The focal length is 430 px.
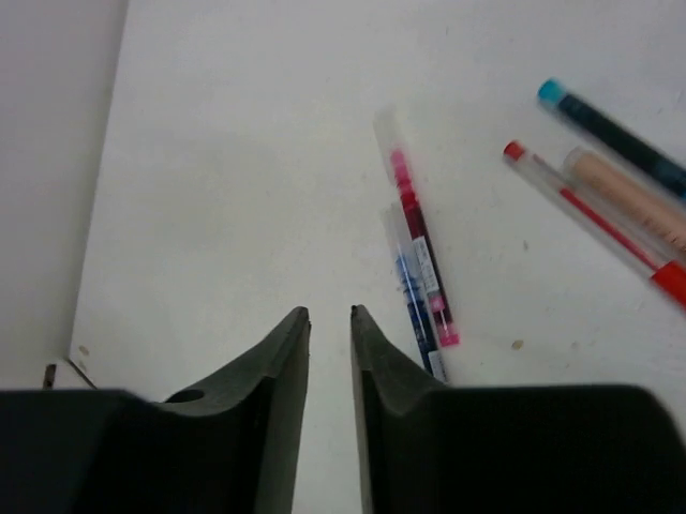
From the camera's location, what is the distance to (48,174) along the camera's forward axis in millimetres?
501

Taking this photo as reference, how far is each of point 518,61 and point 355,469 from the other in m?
0.241

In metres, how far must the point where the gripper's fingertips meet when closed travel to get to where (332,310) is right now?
0.122

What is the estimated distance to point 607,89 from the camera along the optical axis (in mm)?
183

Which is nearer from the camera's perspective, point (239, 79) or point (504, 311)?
point (504, 311)

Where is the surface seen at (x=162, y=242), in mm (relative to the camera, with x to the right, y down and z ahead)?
(-178, -17, 412)

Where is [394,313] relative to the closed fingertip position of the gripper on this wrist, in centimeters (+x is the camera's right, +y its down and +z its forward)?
(3.4, 1.1, 9.2)

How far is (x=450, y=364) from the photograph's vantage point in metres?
0.218

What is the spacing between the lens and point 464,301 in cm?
21.6

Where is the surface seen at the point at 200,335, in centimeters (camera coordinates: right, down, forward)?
(-12.2, 6.4, 35.9)

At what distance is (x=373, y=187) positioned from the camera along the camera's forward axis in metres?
0.257

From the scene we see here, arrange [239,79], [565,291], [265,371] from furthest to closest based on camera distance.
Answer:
[239,79] > [565,291] > [265,371]

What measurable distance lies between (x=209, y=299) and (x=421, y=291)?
0.201 m

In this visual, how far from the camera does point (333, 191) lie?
277 millimetres

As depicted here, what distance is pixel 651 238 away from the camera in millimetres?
167

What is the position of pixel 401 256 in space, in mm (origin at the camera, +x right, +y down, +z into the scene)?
(32, -2, 239)

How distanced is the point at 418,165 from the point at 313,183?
0.081m

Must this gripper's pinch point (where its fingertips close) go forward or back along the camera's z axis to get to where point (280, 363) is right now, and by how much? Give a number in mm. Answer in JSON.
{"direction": "back", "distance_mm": 57}

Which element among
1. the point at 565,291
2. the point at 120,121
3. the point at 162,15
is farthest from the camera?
the point at 120,121

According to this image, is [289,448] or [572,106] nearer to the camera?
[289,448]

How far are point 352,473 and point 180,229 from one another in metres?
0.262

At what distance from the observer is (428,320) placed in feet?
0.733

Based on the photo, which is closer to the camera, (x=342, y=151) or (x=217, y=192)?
(x=342, y=151)

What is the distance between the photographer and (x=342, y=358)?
0.263 m

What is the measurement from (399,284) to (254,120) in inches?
7.34

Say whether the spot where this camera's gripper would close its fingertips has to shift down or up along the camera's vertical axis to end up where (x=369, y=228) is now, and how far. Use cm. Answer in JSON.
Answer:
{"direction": "up", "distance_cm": 3.8}

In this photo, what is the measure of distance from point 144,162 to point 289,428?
43.4 cm
